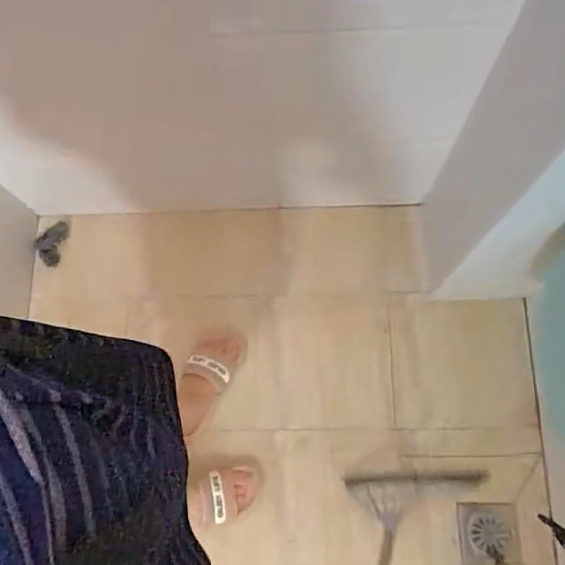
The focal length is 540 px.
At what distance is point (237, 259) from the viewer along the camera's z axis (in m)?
1.271

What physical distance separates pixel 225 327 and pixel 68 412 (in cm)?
87.5

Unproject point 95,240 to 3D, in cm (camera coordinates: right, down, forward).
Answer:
(-45.3, -10.2, 129.9)

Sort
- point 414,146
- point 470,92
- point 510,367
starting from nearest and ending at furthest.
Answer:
point 470,92, point 414,146, point 510,367

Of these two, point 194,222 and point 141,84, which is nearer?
point 141,84

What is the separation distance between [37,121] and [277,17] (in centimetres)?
48.0

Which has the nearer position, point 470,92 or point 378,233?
point 470,92

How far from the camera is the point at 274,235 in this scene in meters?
1.273

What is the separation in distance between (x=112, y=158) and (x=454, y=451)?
931 mm

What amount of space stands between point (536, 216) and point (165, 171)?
0.747 m

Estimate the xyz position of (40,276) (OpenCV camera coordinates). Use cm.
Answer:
(-56.4, -1.5, 124.5)

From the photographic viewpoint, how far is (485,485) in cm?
112.7

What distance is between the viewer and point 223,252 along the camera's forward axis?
127.6cm

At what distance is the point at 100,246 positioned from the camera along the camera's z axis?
4.244 feet

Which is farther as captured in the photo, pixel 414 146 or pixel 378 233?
pixel 378 233

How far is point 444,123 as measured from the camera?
981 mm

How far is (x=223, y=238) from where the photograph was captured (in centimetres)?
128.3

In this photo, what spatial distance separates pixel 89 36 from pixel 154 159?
281 mm

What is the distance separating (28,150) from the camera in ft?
3.421

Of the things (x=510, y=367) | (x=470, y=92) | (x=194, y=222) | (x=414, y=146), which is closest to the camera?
(x=470, y=92)

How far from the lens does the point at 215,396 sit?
3.788 feet

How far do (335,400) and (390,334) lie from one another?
19.4 cm

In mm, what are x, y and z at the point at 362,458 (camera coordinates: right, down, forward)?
(163, 358, 1095)
